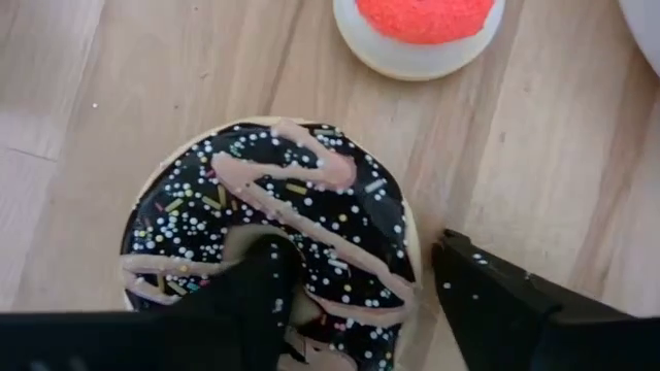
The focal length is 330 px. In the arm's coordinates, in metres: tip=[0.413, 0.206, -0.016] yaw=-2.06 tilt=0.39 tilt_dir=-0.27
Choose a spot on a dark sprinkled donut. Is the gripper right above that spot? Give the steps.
Dark sprinkled donut: pixel (340, 217)
Where the gripper would land: (364, 243)
Offset right in the image ≈ -0.006 m
Offset up in the image ≈ 0.011 m
Image right, in the arm's axes = (cos(yaw), sin(yaw)) = (cos(-2.06), sin(-2.06)) = (-0.470, -0.883)
Image up, in the arm's axes = (-sin(yaw), cos(yaw)) = (0.883, -0.470)
Move = offset right × image right + offset up × image up = -0.006 × (-0.470, -0.883) + 0.011 × (0.883, -0.470) = (0.013, 0.000) m
New position = tip + move = (0.413, 0.206) + (0.013, 0.000) = (0.426, 0.206) m
Distance to move = √(0.013² + 0.000²) = 0.013 m
Lined up (within 0.02 m)? 0.013 < 0.02, so yes
